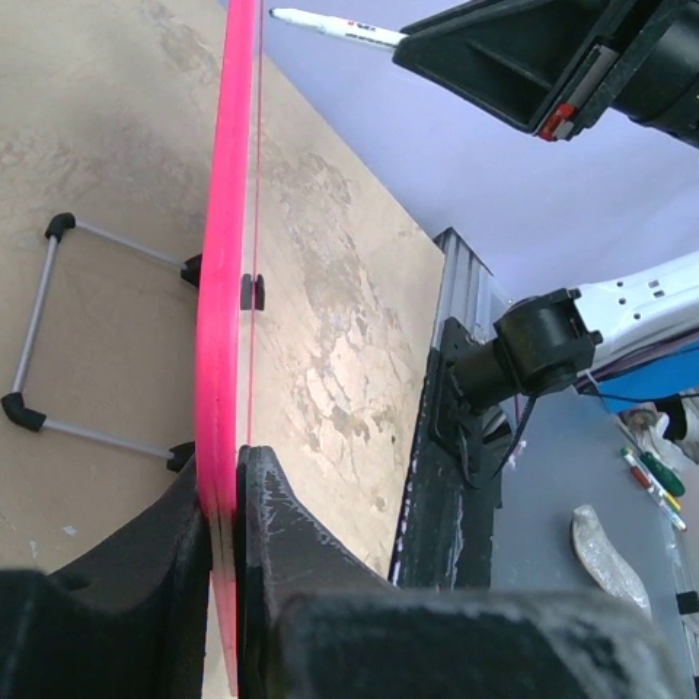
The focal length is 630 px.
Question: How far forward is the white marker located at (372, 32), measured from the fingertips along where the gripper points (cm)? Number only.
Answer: 25.6

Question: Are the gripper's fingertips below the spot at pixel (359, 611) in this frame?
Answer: no

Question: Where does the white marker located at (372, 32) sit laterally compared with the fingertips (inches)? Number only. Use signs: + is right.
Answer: 2.3

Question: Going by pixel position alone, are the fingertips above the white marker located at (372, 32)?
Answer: no

